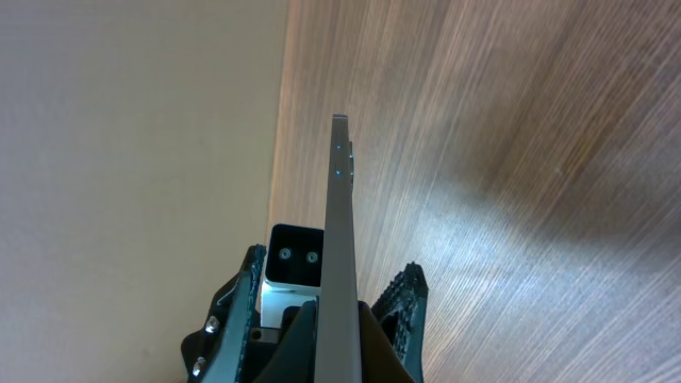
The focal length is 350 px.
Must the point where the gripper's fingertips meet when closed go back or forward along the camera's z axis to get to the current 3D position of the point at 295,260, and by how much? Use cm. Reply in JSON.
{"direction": "forward", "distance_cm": 13.7}

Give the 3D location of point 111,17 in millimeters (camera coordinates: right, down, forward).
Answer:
(-225, -173, 341)

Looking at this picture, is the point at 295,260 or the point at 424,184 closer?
the point at 295,260

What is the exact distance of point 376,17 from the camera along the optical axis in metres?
0.36

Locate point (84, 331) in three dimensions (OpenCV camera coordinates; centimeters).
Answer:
(-38.3, 21.4, 51.9)

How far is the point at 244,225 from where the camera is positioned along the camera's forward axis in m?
0.63

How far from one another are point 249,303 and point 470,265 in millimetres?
284

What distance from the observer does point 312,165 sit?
51.6 cm

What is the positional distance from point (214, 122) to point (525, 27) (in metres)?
0.39

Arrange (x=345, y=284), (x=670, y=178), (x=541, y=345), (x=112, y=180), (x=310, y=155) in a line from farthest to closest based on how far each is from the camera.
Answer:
1. (x=310, y=155)
2. (x=112, y=180)
3. (x=541, y=345)
4. (x=670, y=178)
5. (x=345, y=284)

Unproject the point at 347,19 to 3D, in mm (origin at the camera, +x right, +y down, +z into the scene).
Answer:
(12, -195, 392)

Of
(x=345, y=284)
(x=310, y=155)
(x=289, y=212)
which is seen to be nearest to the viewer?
(x=345, y=284)

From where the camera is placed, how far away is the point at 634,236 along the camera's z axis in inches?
9.78

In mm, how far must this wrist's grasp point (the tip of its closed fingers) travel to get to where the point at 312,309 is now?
14

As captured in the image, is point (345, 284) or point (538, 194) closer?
point (345, 284)

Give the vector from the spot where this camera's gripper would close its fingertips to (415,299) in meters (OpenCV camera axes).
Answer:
(0.032, 0.010, 0.046)

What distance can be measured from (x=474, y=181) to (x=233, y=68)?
13.13 inches

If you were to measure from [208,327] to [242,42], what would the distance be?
38.1cm

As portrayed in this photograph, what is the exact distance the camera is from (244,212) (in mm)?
615

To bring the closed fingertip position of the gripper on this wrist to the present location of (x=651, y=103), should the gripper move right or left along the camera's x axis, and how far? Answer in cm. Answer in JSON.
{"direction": "right", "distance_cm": 20.5}

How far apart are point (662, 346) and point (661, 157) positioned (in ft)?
0.47

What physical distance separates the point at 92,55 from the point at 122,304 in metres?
0.38

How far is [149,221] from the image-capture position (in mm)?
495

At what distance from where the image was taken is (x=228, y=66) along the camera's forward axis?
451mm

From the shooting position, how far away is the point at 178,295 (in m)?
0.61

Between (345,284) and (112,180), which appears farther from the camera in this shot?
(112,180)

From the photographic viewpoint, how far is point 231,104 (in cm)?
48.4
